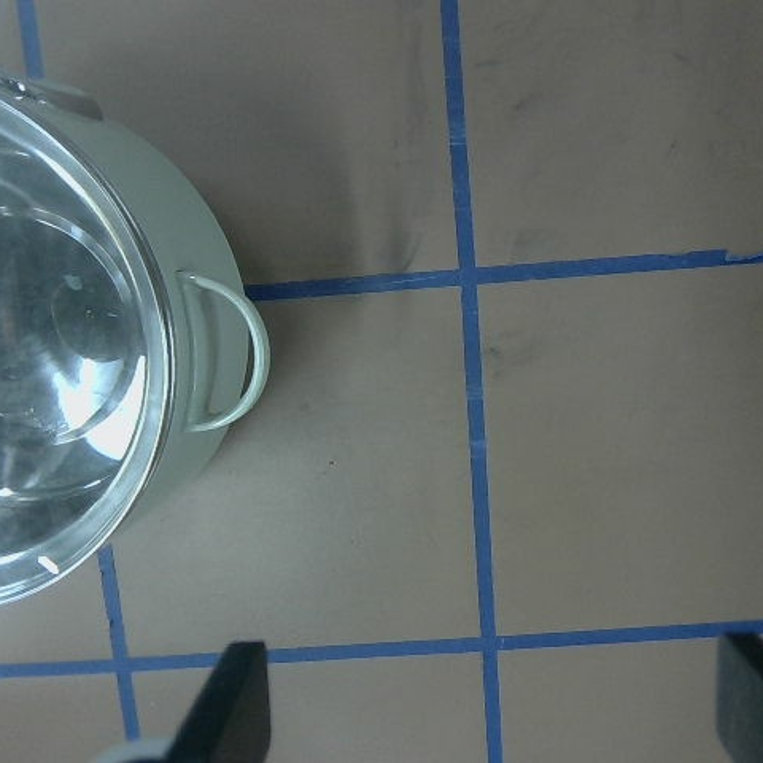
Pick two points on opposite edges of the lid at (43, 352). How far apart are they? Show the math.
Actual size ≈ 20.1 cm
Edge pixels: (43, 127), (43, 584)
Apparent size = 584 - 127 = 457 px
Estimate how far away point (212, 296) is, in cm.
34.4
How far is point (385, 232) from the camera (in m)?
0.434
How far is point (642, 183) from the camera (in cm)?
42.7
